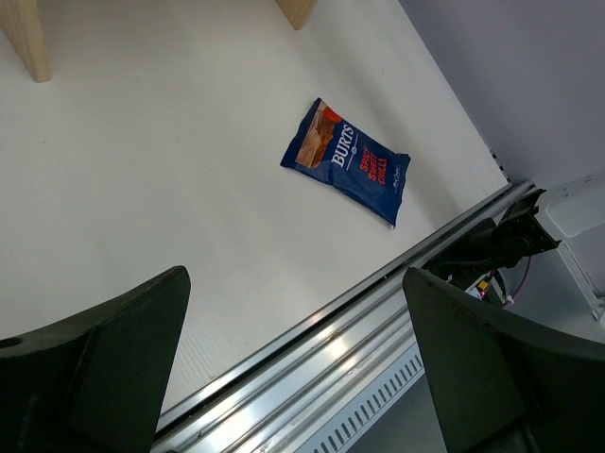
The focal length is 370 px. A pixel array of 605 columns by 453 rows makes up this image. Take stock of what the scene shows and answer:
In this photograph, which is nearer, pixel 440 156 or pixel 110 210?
pixel 110 210

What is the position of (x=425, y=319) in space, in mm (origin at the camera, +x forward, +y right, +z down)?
(127, 42, 31)

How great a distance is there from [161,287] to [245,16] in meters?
0.56

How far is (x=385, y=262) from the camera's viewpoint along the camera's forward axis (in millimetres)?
533

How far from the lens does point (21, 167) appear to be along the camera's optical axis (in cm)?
35.8

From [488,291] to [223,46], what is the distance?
1.870ft

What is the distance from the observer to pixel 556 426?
0.07 meters

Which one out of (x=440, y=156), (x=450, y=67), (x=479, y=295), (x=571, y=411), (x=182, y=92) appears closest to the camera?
(x=571, y=411)

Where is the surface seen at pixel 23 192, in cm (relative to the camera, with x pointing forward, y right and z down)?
(35.2, -27.1, -3.6)

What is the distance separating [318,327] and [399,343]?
4.94 inches

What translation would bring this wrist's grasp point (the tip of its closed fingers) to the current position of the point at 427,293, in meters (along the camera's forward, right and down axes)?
(-0.024, 0.044, 0.002)

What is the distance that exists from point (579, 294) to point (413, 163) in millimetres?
466

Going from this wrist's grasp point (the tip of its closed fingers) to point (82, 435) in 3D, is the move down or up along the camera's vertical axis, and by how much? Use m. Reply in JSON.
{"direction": "down", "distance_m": 0.024}

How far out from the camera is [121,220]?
0.39m

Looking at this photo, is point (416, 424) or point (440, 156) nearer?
point (416, 424)

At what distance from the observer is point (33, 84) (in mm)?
388

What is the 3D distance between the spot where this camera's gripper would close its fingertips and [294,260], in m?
0.32

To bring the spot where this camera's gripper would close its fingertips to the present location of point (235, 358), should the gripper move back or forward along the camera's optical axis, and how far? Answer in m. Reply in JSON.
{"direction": "forward", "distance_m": 0.246}

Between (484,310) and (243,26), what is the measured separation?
578mm

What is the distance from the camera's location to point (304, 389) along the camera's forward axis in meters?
0.42

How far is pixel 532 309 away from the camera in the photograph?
659 millimetres

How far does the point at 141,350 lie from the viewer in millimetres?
104

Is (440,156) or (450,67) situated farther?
(450,67)

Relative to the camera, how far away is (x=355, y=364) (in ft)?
1.50

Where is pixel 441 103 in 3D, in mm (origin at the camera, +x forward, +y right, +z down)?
(732, 276, -253)

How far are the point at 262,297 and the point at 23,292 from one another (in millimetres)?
230

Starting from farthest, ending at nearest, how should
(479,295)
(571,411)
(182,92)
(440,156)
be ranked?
(440,156), (479,295), (182,92), (571,411)
